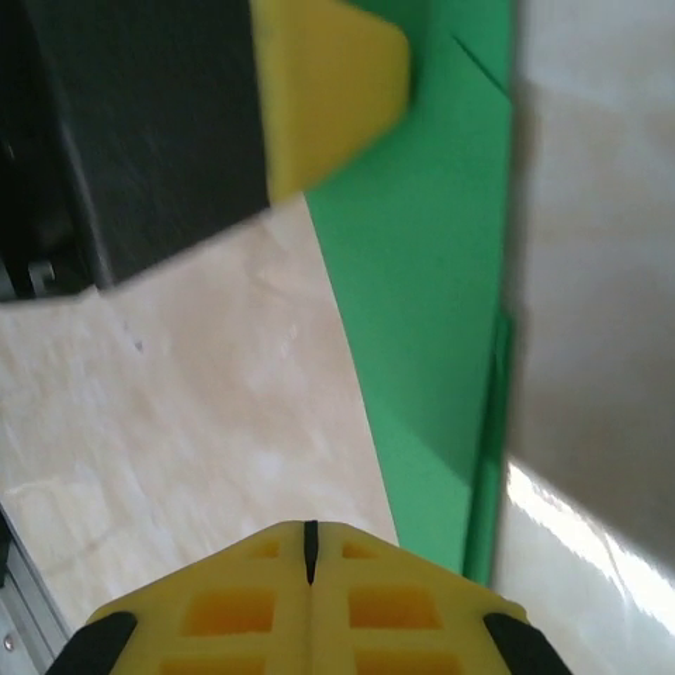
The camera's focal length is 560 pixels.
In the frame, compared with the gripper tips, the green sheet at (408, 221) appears higher.
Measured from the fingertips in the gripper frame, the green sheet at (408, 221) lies 2 centimetres right, 4 centimetres up and 5 centimetres forward.
